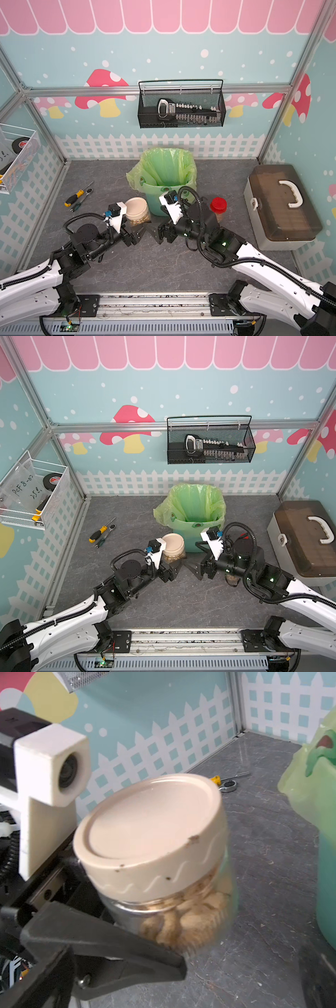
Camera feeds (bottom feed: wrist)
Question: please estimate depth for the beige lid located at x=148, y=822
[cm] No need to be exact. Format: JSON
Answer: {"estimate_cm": 12}

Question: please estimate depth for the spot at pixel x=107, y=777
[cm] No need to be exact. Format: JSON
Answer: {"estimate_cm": 69}

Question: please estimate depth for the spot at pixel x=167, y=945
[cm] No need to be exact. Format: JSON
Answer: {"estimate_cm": 12}

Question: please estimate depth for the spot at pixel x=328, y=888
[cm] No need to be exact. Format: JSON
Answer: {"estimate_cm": 26}

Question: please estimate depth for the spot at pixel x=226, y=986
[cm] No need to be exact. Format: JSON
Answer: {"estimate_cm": 33}

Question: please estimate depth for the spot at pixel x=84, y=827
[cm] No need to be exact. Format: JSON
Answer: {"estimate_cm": 13}

